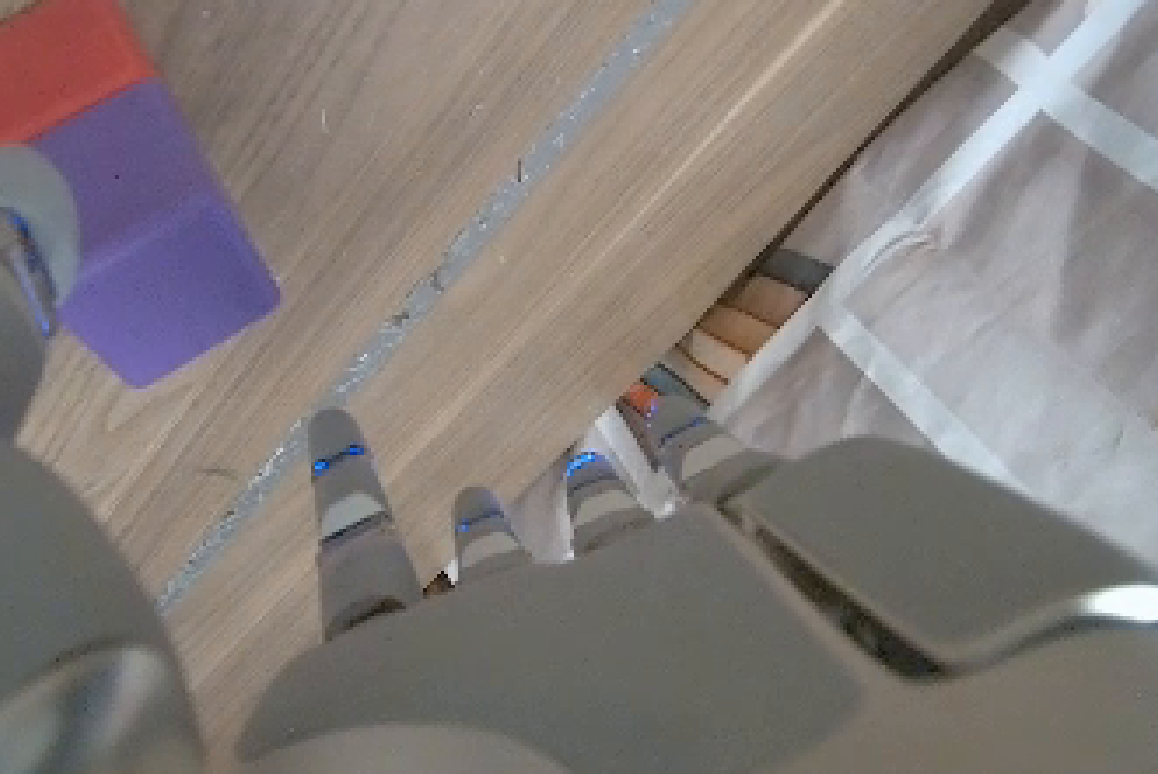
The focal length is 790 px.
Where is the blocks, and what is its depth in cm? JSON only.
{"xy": [117, 176], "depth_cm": 15.9}
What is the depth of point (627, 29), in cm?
30.6
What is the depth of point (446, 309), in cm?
38.0
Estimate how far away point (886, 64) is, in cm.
43.2
